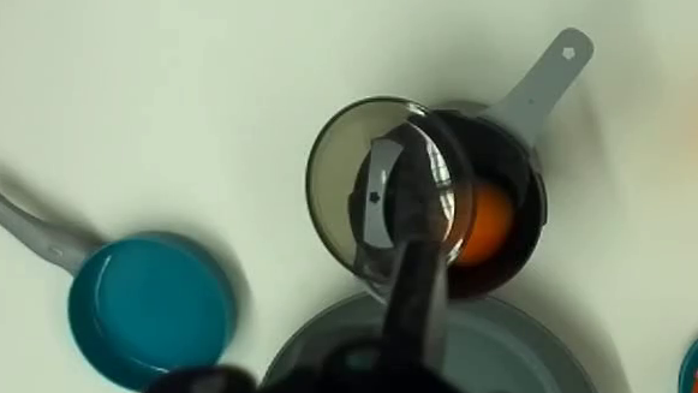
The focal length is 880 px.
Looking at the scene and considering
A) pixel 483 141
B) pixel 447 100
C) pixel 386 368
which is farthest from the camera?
pixel 447 100

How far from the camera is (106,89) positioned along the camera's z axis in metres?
0.642

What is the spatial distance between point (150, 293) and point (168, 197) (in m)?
0.071

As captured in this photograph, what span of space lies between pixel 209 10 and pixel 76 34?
9.6cm

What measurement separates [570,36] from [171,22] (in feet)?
0.910

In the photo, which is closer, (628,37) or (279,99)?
(628,37)

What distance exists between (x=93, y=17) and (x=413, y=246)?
52.7 centimetres

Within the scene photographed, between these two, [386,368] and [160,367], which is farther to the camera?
[160,367]

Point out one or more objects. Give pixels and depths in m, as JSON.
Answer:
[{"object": "teal pan", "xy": [150, 310], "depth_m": 0.667}]

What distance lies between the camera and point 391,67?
1.926 ft

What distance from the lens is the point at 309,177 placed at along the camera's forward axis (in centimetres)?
54.5

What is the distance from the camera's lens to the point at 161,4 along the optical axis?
0.616 m

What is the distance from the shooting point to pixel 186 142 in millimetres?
637

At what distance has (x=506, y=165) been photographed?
0.504 m

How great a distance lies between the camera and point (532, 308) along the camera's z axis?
599mm

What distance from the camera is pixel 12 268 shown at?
693 mm

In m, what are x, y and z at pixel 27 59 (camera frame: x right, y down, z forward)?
(-0.216, -0.095, 0.651)

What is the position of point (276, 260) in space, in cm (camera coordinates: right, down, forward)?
(-4.8, 4.4, 64.1)
